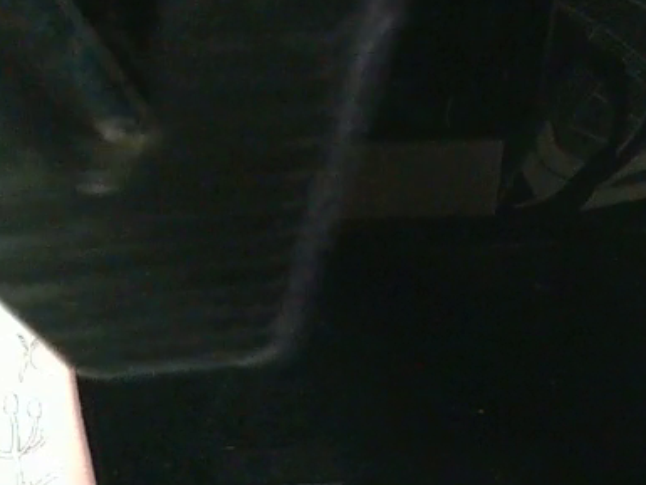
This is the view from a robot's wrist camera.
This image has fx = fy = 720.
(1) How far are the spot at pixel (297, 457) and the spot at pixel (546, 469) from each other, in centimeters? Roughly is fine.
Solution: 3 cm
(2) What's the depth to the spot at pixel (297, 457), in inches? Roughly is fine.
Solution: 3 in
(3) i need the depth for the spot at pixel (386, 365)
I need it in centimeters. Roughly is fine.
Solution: 8 cm
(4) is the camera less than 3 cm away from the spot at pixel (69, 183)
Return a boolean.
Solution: false
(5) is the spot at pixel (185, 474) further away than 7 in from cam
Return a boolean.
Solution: false
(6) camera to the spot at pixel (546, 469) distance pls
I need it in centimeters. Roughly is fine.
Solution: 8 cm
